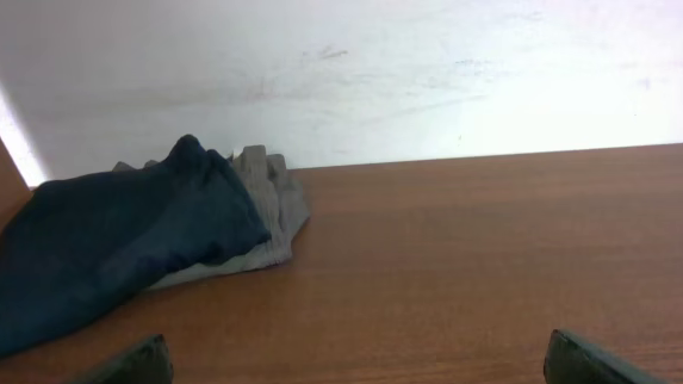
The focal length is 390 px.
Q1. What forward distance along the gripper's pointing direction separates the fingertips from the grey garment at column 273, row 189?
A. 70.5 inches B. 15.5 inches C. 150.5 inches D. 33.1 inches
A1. B.

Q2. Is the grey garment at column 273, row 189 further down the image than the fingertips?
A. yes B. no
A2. B.

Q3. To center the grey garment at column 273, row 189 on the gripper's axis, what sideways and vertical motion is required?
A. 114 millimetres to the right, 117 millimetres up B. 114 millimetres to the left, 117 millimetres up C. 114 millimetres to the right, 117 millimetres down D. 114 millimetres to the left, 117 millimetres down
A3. D.

